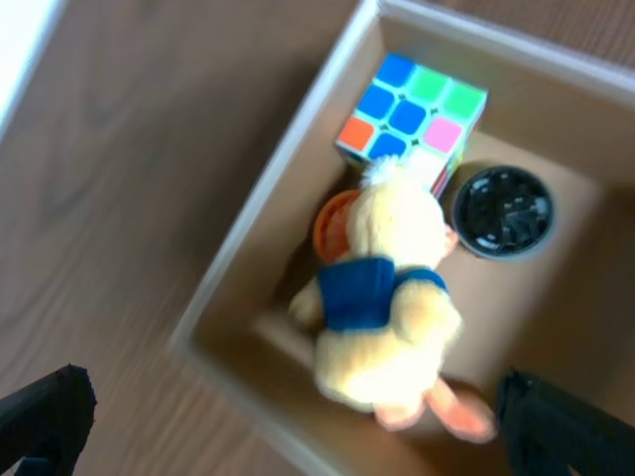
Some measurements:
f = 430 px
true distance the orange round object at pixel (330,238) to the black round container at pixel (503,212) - 9.3 cm
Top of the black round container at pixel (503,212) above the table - 3.4 cm
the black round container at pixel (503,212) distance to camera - 22.7 cm
